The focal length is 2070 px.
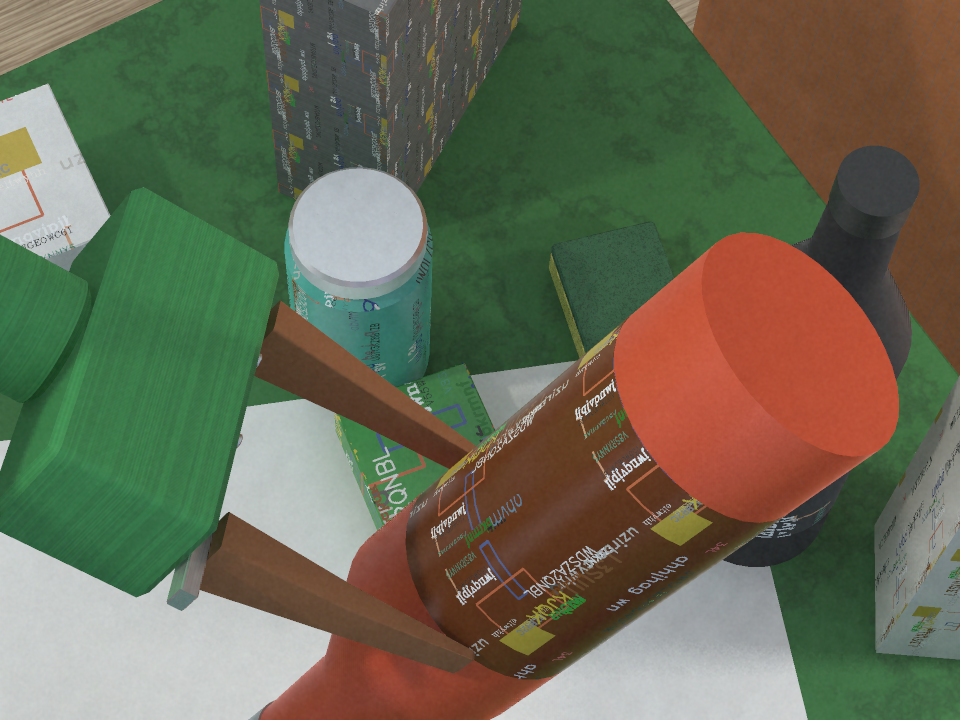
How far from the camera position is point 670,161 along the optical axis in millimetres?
1105

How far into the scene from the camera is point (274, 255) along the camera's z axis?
1072 millimetres

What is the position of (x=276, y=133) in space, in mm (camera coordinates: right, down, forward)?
(-102, -113, 1034)

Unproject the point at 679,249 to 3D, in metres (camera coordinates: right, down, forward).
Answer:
(0.104, -0.058, 1.082)

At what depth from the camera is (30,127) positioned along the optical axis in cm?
102.4

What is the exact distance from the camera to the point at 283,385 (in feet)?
2.28

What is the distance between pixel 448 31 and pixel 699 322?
0.46 meters

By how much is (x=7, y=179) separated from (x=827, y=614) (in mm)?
451

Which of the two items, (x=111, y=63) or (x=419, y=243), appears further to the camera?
(x=111, y=63)

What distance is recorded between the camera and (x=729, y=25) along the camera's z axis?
149.7cm

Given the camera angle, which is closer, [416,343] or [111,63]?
[416,343]

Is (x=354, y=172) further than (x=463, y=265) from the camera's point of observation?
No

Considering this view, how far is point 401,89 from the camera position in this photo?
0.97m

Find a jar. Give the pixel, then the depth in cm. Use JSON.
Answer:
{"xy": [364, 268], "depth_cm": 91.7}

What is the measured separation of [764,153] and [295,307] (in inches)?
11.52

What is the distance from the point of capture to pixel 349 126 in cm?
99.3

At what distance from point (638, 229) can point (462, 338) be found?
0.11m

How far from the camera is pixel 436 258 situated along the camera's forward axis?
1.07m
